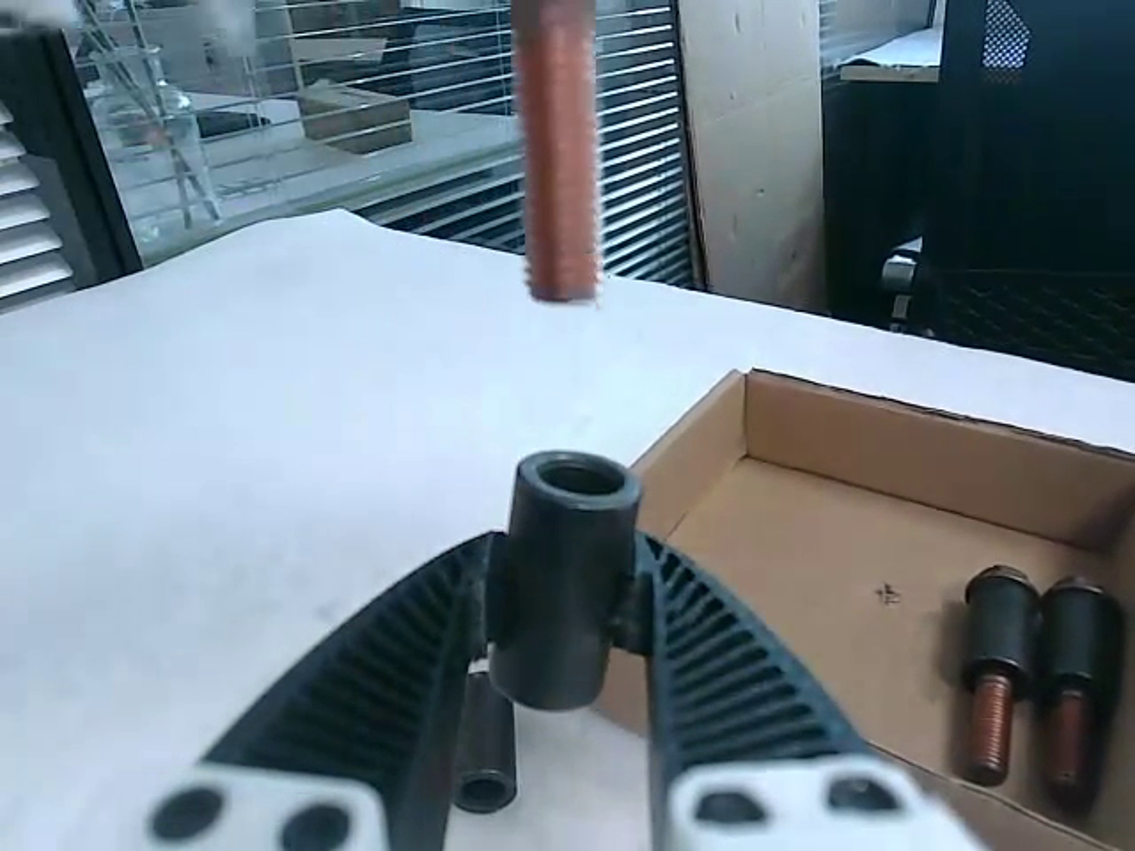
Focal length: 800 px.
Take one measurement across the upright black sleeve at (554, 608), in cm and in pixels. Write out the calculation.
Physical size ≈ 4.1 cm
Edge pixels: (533, 709), (587, 454)
Size in the image = √((587 - 533)² + (709 - 454)²) = 261 px
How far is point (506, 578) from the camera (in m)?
0.121
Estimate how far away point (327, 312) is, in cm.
50.2
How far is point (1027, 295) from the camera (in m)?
0.700
